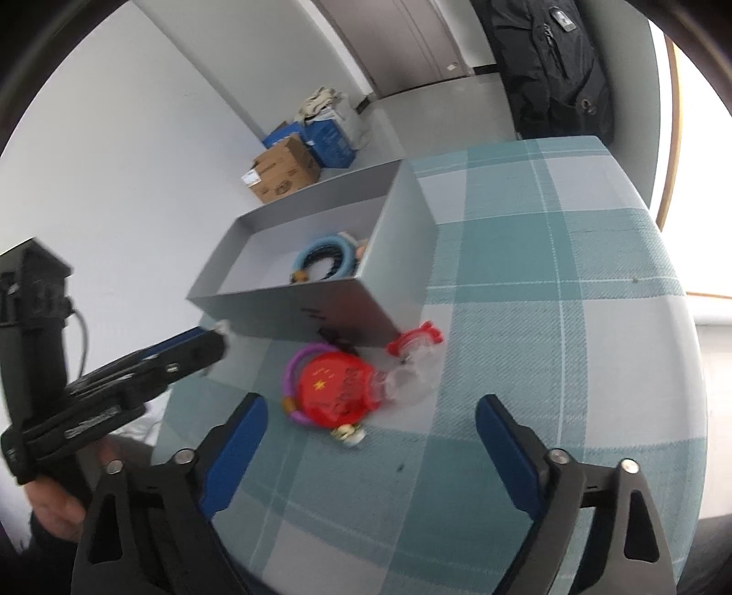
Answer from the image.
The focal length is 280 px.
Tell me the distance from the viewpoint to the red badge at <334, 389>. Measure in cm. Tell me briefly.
Close to 14.5cm.
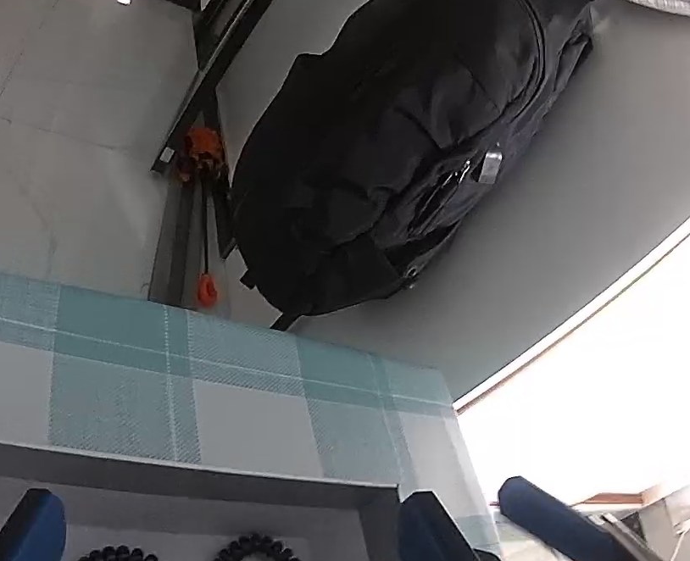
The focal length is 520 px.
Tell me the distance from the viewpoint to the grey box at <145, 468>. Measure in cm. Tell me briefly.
Close to 13.7cm.
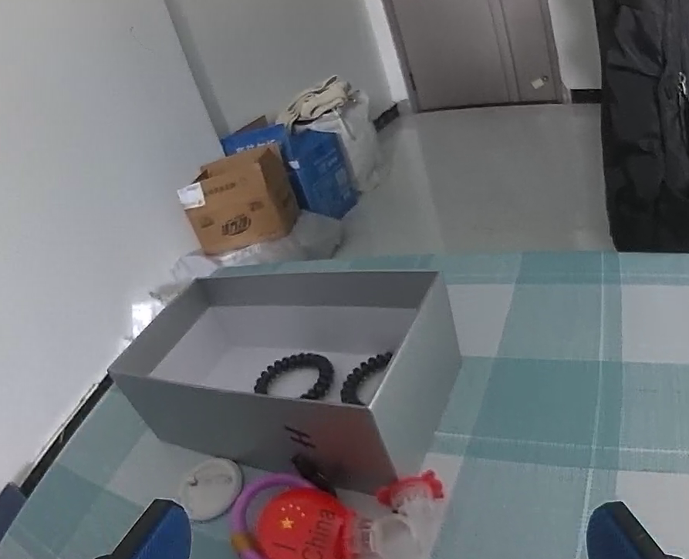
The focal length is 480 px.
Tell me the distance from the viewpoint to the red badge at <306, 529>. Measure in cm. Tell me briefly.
Close to 18.2cm.
